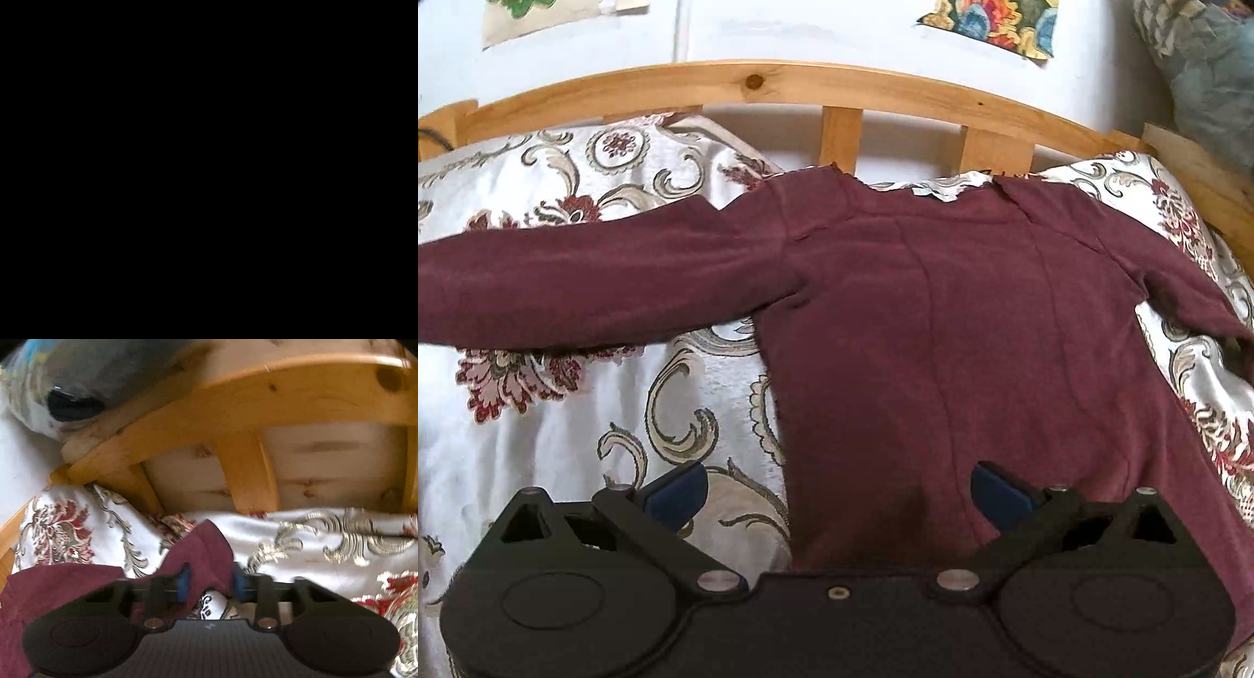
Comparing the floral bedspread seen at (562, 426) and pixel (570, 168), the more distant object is pixel (570, 168).
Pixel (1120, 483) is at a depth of 0.202 m.
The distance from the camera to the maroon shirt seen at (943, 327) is 0.281 m.
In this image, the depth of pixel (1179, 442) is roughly 0.225 m.
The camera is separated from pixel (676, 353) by 0.247 m.
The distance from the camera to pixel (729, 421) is 0.219 m.
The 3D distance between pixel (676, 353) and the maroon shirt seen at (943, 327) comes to 0.182 m.
